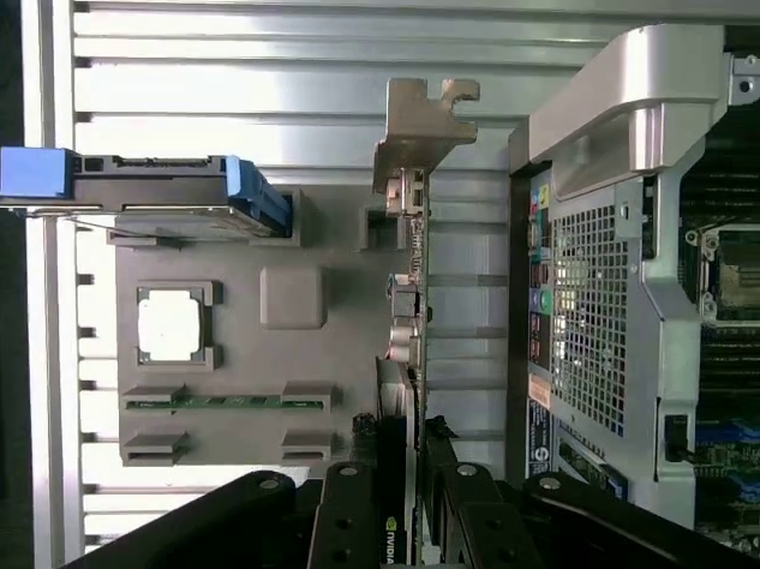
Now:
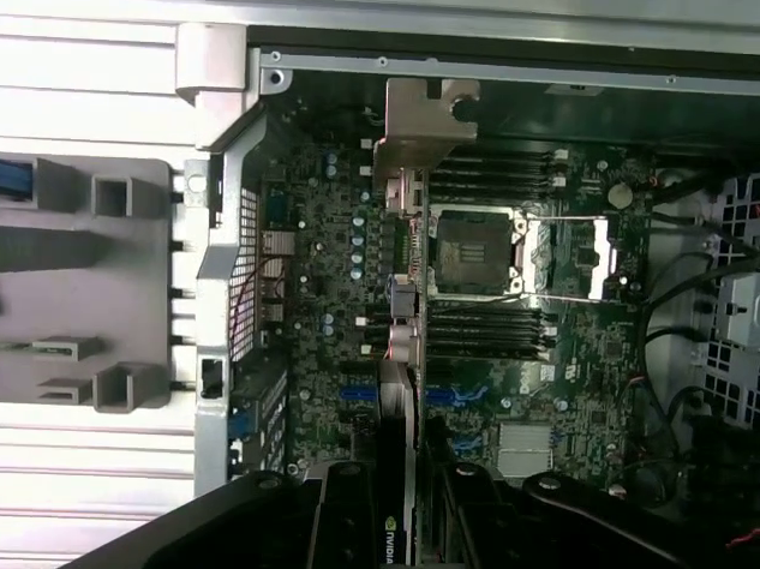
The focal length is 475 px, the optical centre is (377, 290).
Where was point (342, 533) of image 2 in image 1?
on the gripper
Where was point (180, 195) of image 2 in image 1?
hidden
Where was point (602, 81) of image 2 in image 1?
out of view
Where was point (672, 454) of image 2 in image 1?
out of view
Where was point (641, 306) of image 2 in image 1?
out of view
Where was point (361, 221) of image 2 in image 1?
hidden
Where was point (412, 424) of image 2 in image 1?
on the gripper
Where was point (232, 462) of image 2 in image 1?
hidden
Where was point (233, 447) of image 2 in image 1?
hidden
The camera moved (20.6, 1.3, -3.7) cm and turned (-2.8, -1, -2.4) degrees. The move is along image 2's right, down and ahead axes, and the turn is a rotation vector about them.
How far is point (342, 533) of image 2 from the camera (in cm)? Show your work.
Match in image 1: it moves with the camera, so can't triangulate
Depth by eye ≈ 8.0 cm
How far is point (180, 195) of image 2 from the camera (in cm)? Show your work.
Match in image 1: hidden, so can't triangulate
Depth by eye ≈ 39.0 cm
